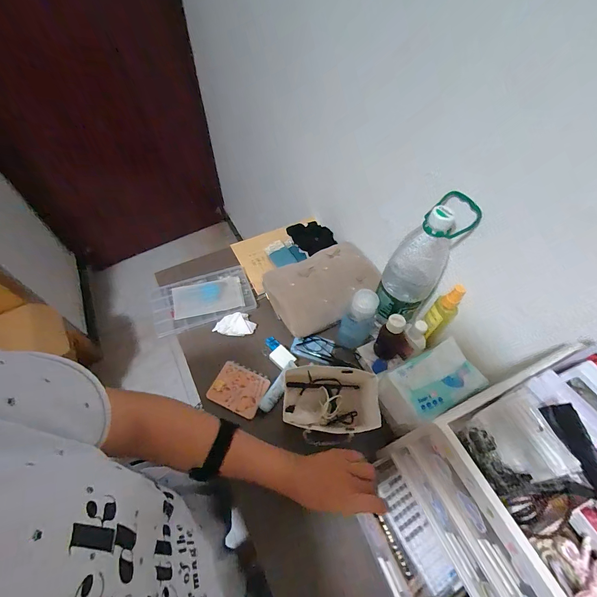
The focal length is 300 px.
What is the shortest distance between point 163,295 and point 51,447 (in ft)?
1.60

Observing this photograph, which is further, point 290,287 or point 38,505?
point 290,287

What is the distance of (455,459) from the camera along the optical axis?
11.88 inches

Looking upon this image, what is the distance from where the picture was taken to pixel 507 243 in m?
0.66

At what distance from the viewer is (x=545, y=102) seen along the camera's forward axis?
45.2 cm

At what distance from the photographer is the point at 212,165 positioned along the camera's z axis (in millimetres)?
513

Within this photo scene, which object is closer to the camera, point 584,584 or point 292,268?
point 584,584

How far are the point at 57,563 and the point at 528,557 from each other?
36.0 cm

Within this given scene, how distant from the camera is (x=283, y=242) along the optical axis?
80.5 centimetres

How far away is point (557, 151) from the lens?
1.689 feet

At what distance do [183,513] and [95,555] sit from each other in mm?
147

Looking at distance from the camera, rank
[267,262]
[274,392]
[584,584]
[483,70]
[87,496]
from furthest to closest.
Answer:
[267,262]
[274,392]
[483,70]
[584,584]
[87,496]

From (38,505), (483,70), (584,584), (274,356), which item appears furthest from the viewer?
(274,356)

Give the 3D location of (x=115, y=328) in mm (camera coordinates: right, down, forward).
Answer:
(-911, 151, 1470)

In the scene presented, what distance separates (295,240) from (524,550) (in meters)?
0.70

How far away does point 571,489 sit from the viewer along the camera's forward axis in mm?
250

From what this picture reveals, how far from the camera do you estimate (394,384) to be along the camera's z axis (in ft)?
1.52

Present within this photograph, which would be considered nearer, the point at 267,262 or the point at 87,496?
the point at 87,496

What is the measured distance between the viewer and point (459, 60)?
375mm

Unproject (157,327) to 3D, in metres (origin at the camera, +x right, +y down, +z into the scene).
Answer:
(-0.302, 0.063, 0.636)

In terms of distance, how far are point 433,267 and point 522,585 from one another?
376 mm

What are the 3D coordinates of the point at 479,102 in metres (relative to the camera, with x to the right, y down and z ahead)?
(0.272, -0.295, 0.444)

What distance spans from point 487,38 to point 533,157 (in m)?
0.27
